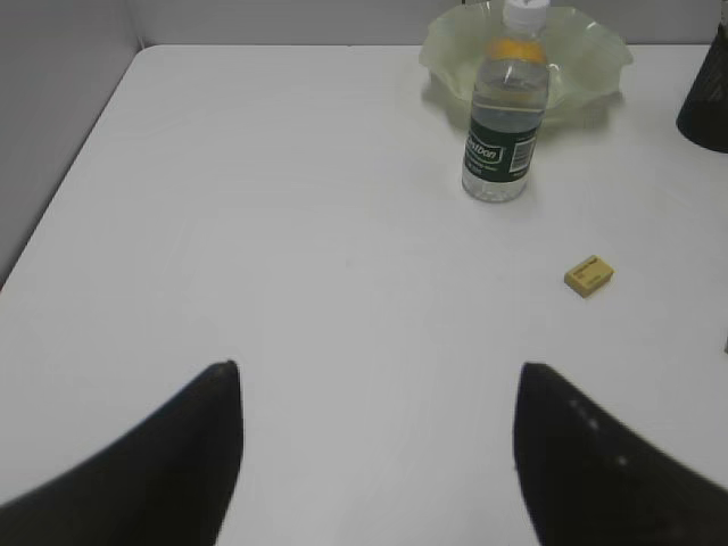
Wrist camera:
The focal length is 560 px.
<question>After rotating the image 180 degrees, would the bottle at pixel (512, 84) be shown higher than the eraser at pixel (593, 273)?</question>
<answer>no</answer>
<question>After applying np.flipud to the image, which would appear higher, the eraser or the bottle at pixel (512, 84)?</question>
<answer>the eraser</answer>
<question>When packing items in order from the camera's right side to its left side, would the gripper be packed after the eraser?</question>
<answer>yes</answer>
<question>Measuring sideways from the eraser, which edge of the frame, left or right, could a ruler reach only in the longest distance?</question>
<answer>left</answer>
